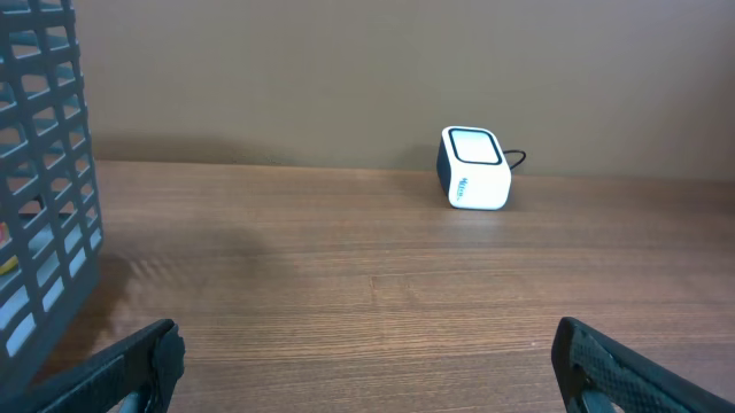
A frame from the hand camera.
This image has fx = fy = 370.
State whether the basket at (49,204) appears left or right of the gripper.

left

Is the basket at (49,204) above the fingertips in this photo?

yep

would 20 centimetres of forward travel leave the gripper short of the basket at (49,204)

nope

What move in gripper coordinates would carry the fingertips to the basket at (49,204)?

21.3 centimetres left, 3.5 centimetres down and 15.1 centimetres forward

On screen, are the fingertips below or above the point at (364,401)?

above

